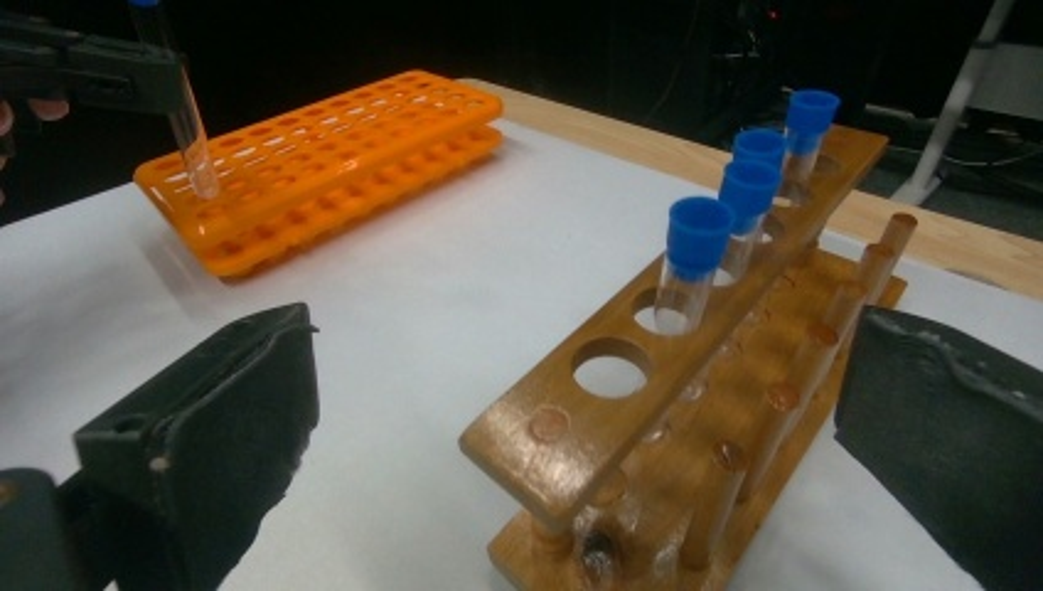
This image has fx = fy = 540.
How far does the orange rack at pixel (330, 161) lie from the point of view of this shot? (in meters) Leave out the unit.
0.354
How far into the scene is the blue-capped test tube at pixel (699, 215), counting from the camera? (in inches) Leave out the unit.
5.6
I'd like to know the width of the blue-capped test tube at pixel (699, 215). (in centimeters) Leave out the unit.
1.3
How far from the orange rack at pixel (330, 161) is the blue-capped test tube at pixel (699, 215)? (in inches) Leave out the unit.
11.1
